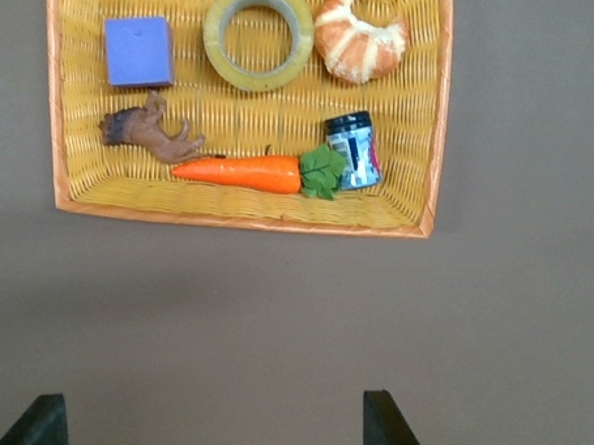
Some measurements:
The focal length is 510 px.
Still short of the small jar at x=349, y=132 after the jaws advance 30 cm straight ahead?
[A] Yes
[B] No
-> A
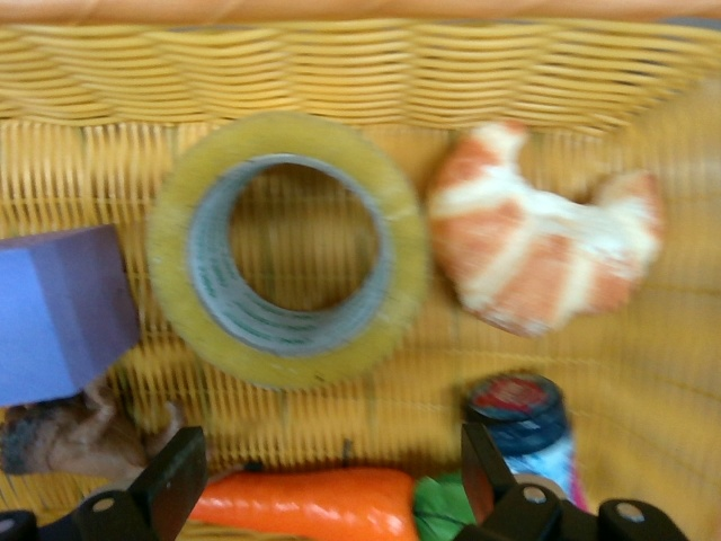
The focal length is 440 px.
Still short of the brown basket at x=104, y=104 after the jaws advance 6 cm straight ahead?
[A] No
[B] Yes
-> A
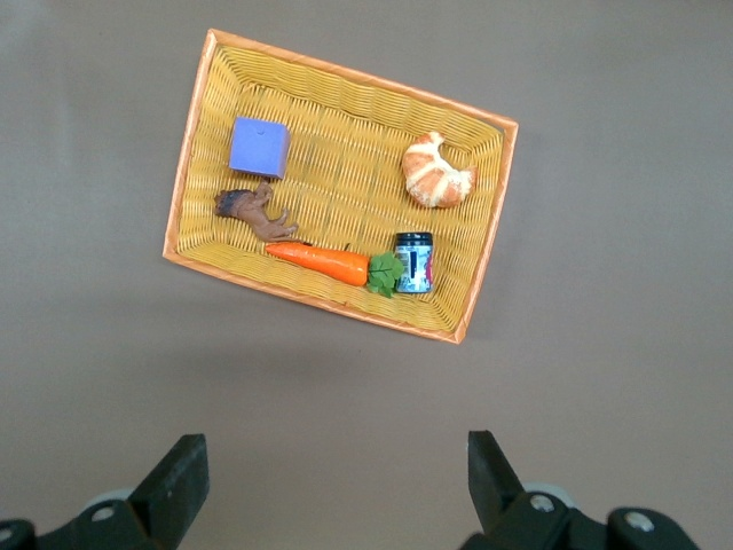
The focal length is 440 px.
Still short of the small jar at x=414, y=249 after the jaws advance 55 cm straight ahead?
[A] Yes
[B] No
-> B
